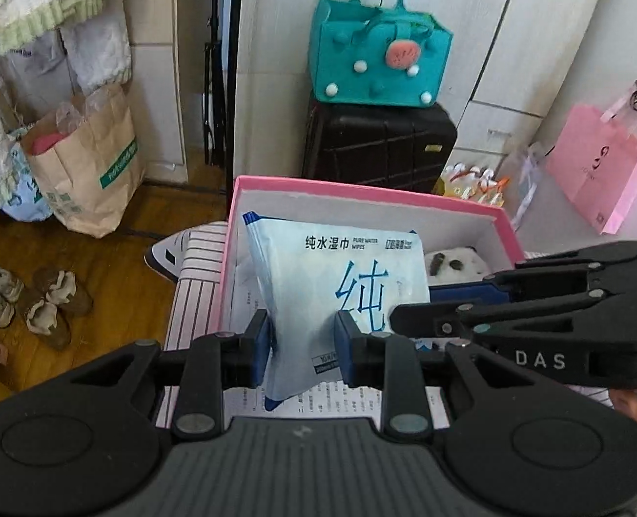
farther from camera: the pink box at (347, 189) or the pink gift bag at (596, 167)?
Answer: the pink gift bag
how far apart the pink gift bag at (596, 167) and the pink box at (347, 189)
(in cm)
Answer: about 92.4 centimetres
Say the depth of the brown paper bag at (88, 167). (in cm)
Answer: about 72.8 centimetres
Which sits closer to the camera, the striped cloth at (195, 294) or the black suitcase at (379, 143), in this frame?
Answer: the striped cloth
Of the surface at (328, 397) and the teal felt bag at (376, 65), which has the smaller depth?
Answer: the surface at (328, 397)
